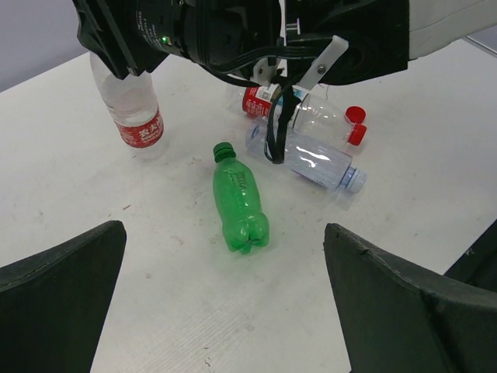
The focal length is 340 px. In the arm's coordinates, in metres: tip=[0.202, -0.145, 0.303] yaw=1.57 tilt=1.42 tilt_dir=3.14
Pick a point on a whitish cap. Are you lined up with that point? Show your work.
Whitish cap: pixel (354, 180)
Going straight down, the gripper lands at: (230, 330)
Gap right in the picture ≈ 0.167 m
Gap up in the picture ≈ 0.186 m
Picture right, in the arm's axes = (cos(yaw), sin(yaw)) = (cos(1.57), sin(1.57)) = (0.001, 1.000)
Picture up, in the arm's axes = (-sin(yaw), cos(yaw)) = (-1.000, 0.001)
Move = gap right * picture right + gap up * picture up = 0.167 * (0.001, 1.000) + 0.186 * (-1.000, 0.001) = (-0.186, 0.167) m
Target = tip + move = (0.202, -0.145) + (-0.186, 0.167) = (0.016, 0.022) m
Distance to move = sqrt((-0.186)^2 + 0.167^2) = 0.250 m
Lined up (within 0.02 m)? 0.250 >= 0.02, so no
